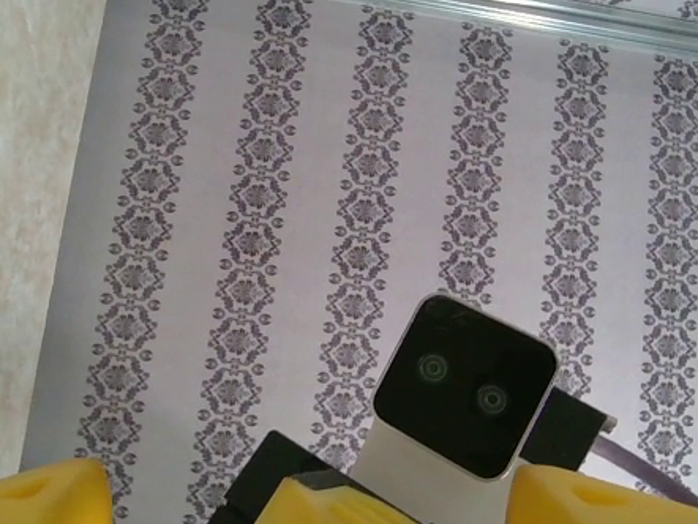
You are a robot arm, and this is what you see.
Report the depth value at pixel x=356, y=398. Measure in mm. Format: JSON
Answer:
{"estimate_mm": 743}
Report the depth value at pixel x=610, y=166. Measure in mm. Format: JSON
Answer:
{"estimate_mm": 840}
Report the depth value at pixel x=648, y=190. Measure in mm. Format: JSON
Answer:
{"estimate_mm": 843}
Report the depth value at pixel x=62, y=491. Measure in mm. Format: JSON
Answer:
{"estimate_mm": 75}
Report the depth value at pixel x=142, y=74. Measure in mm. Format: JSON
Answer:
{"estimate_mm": 760}
